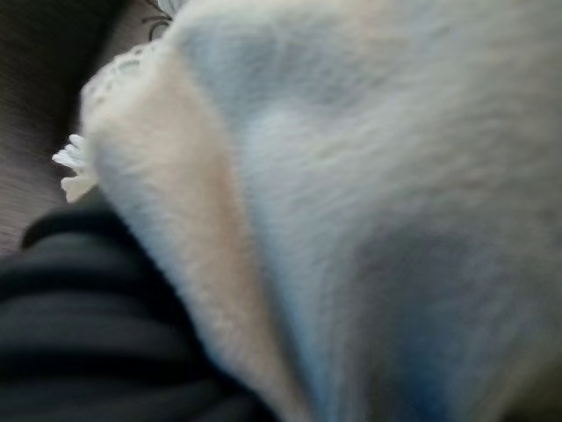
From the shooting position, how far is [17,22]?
501 mm

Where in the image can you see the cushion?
[369, 221]
